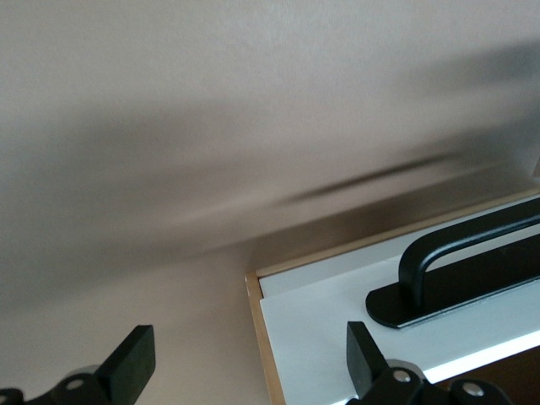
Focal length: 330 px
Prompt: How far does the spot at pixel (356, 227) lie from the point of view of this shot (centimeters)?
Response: It's 32.7 cm away.

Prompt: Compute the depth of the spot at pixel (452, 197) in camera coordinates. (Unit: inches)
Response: I'd estimate 13.4 in.

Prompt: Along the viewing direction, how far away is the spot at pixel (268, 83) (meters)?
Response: Estimated at 0.256 m.

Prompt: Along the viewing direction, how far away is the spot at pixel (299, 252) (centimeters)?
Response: It's about 32.3 cm away.

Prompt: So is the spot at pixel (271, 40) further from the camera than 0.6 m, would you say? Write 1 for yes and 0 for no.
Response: 0

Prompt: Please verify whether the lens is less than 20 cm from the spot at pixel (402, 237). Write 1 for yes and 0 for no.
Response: 0

